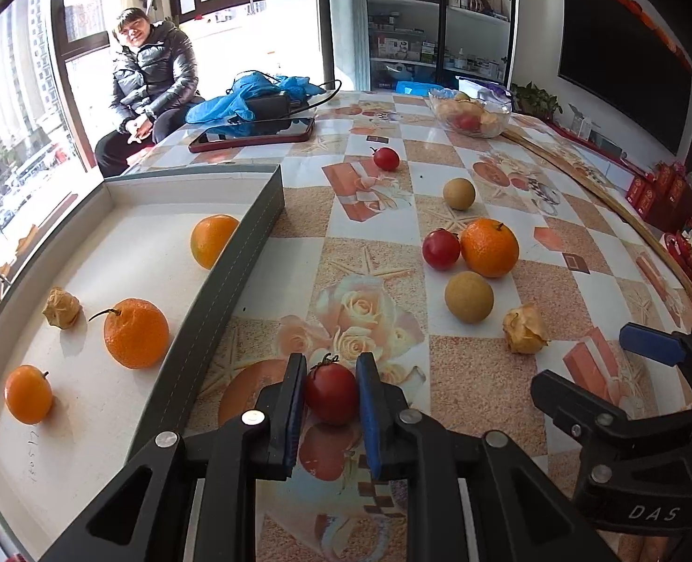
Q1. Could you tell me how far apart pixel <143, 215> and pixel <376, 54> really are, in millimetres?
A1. Approx. 1808 millimetres.

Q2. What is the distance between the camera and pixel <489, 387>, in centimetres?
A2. Approx. 12 centimetres.

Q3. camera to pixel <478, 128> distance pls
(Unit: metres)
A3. Approx. 0.32 metres.

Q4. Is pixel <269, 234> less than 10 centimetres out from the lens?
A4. No.

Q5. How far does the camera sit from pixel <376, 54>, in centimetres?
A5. Approx. 137 centimetres.

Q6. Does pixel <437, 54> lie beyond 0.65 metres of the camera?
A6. Yes.

